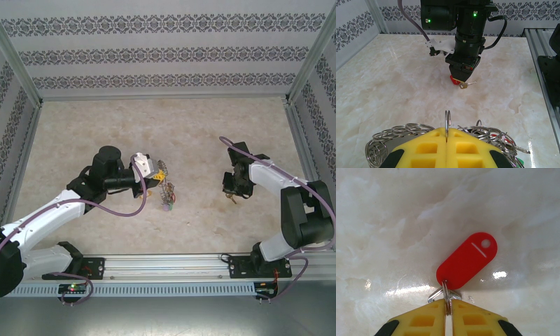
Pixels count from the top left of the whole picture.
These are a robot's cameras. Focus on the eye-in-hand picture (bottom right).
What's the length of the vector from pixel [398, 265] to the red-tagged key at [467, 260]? 5.1 cm
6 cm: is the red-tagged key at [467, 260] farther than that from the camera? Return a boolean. true
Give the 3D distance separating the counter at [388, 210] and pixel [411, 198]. 1.7 cm
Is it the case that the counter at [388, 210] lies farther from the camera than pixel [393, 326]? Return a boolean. true
